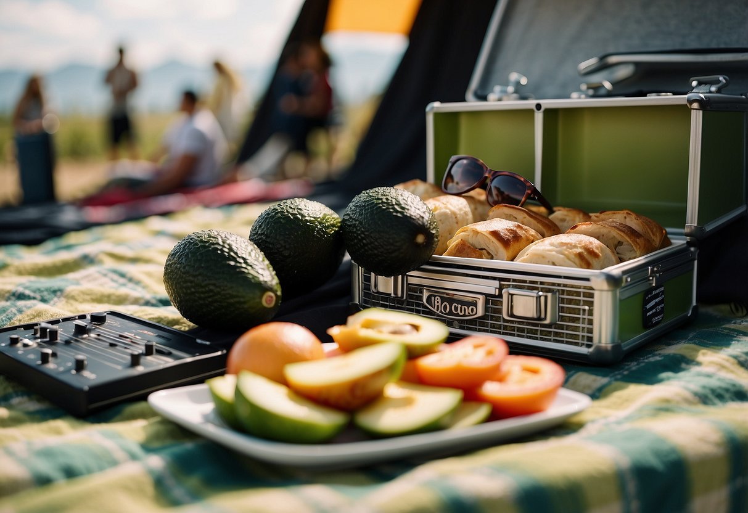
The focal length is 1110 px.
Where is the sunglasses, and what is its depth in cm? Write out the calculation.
Pixel: (497, 183)
Edge pixels: (447, 169), (552, 207)
Apparent span = √((552 − 447)² + (207 − 169)²) = 112 px
True span ≈ 13.1 cm
Depth = focal length × true span / apparent span = 1110 × 13.1 / 112 = 129.8 cm
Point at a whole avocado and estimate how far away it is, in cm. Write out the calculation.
Pixel: (221, 280)
Edge pixels: (167, 256), (277, 307)
Apparent span = √((277 − 167)² + (307 − 256)²) = 121 px
True span ≈ 11.6 cm
Depth = focal length × true span / apparent span = 1110 × 11.6 / 121 = 106.4 cm
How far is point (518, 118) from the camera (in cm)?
149.6
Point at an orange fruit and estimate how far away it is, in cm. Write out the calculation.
Pixel: (273, 349)
Edge pixels: (227, 359), (319, 340)
Apparent span = √((319 − 227)² + (359 − 340)²) = 94 px
True span ≈ 7.6 cm
Depth = focal length × true span / apparent span = 1110 × 7.6 / 94 = 89.7 cm
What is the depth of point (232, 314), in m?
1.053
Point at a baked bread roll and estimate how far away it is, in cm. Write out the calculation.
Pixel: (569, 252)
Edge pixels: (521, 250), (615, 253)
Apparent span = √((615 − 521)² + (253 − 250)²) = 94 px
True span ≈ 9.0 cm
Depth = focal length × true span / apparent span = 1110 × 9.0 / 94 = 106.3 cm
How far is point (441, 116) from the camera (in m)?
1.510
